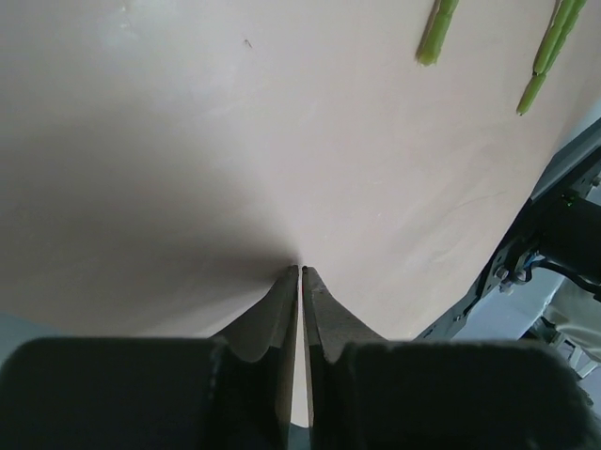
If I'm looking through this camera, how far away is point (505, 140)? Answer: 22.0 centimeters
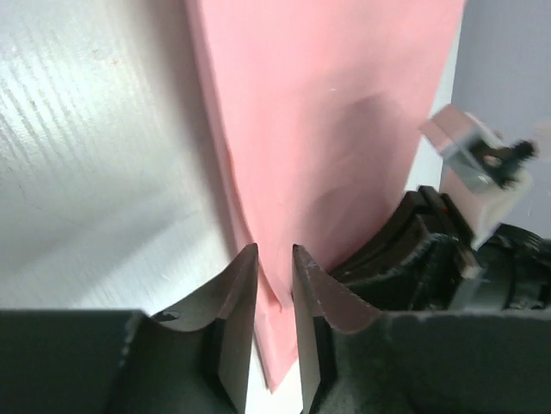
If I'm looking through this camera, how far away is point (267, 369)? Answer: 25.4 centimeters
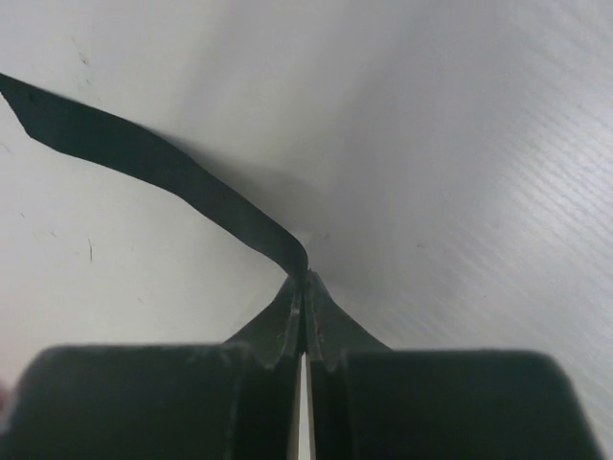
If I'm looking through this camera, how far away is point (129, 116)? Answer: 16.2 centimeters
